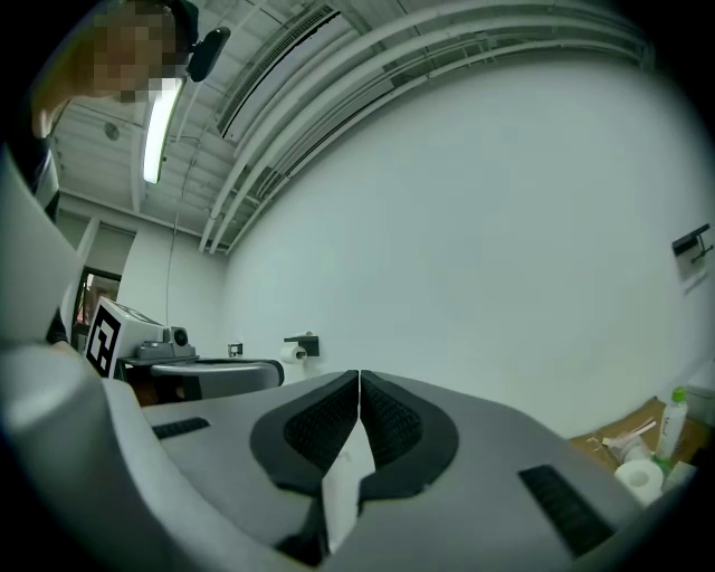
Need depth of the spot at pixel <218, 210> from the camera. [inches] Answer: 57.6 in
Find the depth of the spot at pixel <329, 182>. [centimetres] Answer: 100.4 cm
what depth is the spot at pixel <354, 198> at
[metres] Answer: 0.825 m
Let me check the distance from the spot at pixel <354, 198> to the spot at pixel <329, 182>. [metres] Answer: 0.337 m
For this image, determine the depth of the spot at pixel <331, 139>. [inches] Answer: 39.7 in
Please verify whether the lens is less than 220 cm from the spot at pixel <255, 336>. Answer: yes
